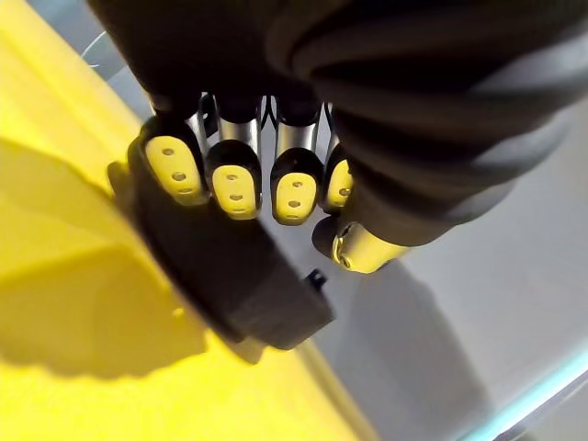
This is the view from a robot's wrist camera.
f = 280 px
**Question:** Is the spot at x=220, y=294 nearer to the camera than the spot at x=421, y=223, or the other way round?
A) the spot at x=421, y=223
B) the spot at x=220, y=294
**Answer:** A

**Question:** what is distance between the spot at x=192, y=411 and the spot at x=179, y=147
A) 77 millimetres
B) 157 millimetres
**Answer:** A

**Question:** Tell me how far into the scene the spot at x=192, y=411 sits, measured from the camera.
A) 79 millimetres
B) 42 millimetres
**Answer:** A

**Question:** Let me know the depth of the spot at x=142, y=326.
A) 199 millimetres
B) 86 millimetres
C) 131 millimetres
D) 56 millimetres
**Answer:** B

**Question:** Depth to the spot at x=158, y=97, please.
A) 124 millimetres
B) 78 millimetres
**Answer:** B

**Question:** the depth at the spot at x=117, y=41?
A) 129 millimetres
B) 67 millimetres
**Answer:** B

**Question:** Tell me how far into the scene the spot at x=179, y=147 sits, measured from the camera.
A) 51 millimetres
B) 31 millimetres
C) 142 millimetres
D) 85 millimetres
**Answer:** D

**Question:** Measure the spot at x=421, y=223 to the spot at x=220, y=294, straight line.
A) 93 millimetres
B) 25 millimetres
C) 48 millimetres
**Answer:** A

